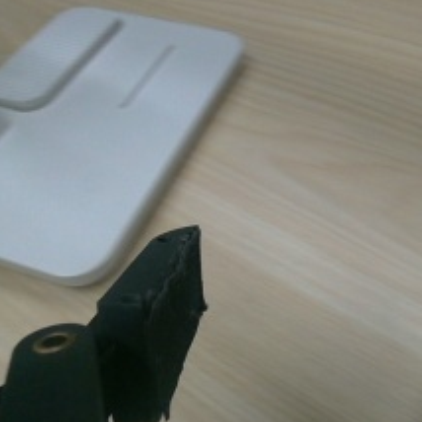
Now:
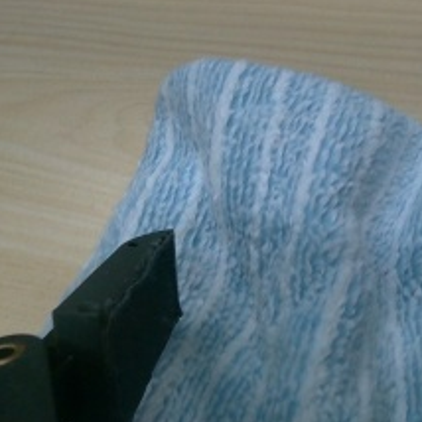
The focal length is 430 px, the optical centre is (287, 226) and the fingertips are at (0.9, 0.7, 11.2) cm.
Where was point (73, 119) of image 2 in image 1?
[389, 196]
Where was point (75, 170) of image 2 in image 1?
[398, 251]
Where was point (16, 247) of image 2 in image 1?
[349, 314]
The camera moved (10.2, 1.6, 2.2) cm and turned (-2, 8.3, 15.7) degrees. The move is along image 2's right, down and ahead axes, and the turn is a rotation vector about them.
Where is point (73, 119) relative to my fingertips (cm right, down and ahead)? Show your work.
Match in image 1: (389, 196)
Lens distortion: small
Without the rotation = (389, 196) rotated by (2, -8.3, -15.7) degrees = (312, 164)
Shift in x = 312 − 73 = 239 px
Pixels from centre = 312 − 287 = 25 px
Depth = (focal length × move right − pixels from centre × move ahead) / shift = (430 × 10.2 − 25 × 2.2) / 239 = (4386 − 55) / 239 = 4331 / 239 = 18.1 cm
Right of the camera = (x − centre x) × depth / focal length = (73 − 287) × 18.1 / 430 = -9.0 cm
Down from the camera = (y − centre y) × depth / focal length = (119 − 226) × 18.1 / 430 = -4.5 cm
Offset = (right, down, depth) − fingertips = (-9.0, -4.5, 18.1) − (0.9, 0.7, 11.2) = (-9.9, -5.2, 6.9) cm
Between the fingers? no
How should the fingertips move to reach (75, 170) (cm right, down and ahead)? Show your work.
Match in image 1: (398, 251)
Lens distortion: small
Without the rotation = (398, 251) rotated by (2, -8.3, -15.7) degrees = (335, 214)
Shift in x = 335 − 75 = 260 px
Pixels from centre = 335 − 287 = 48 px
Depth = (focal length × move right − pixels from centre × move ahead) / shift = (430 × 10.2 − 48 × 2.2) / 260 = (4386 − 105.6) / 260 = 4280.4 / 260 = 16.5 cm
Right of the camera = (x − centre x) × depth / focal length = (75 − 287) × 16.5 / 430 = -8.1 cm
Down from the camera = (y − centre y) × depth / focal length = (170 − 226) × 16.5 / 430 = -2.1 cm
Offset = (right, down, depth) − fingertips = (-8.1, -2.1, 16.5) − (0.9, 0.7, 11.2) = (-9.0, -2.8, 5.3) cm
Between the fingers? no
